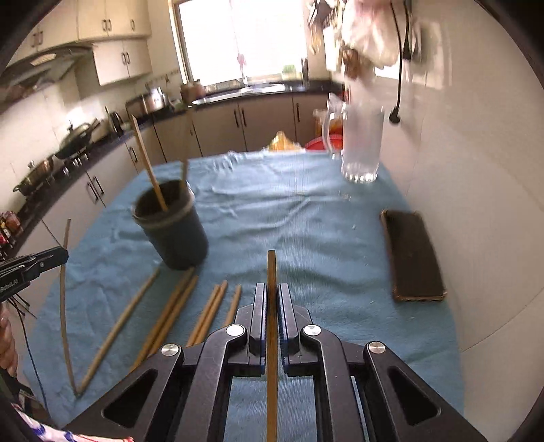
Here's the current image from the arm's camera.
The camera sees the holder at pixel [177, 235] at a depth of 236 mm.
The depth at pixel [436, 322] is 170 mm.
The depth of the dark phone at pixel [415, 255] is 233 mm.
Pixel [180, 223] sits 231 mm from the camera.
From the camera's viewpoint, the closer of pixel [219, 167] and pixel [185, 305] is pixel [185, 305].
